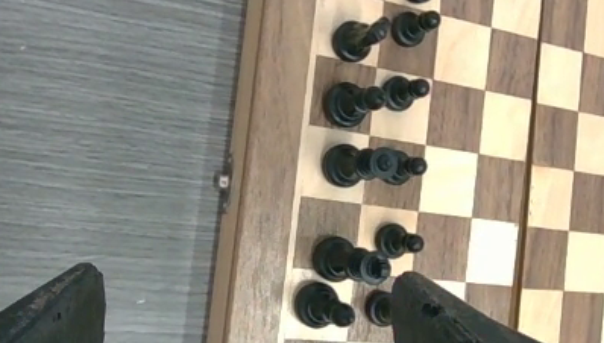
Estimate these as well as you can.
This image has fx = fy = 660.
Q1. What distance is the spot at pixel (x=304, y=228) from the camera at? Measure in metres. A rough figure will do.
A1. Looks like 0.28 m.

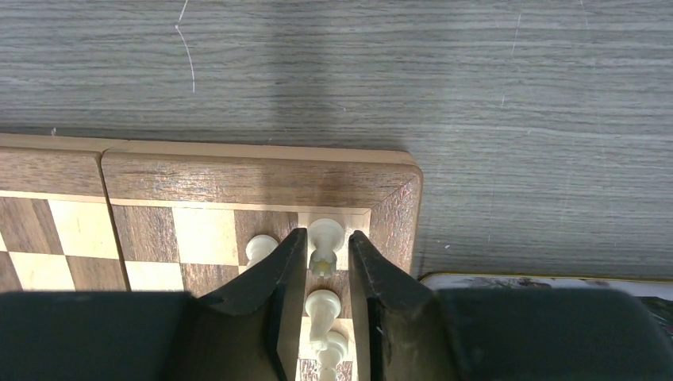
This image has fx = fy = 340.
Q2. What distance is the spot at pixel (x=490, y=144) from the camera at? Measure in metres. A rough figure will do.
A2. Looks like 0.17 m.

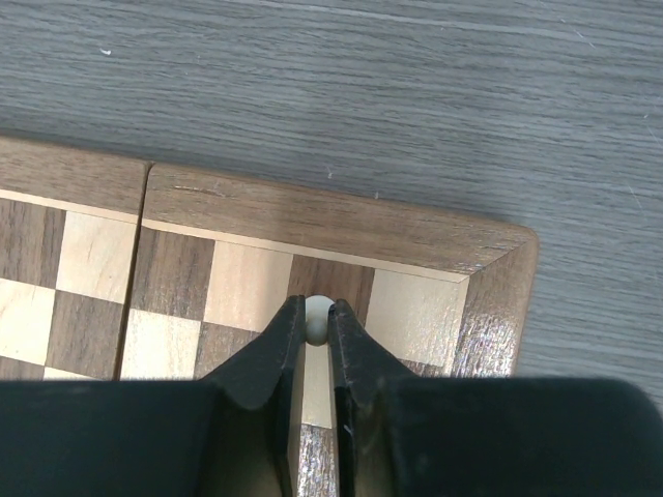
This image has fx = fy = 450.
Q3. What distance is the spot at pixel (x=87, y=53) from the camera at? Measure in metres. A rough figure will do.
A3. Looks like 0.19 m.

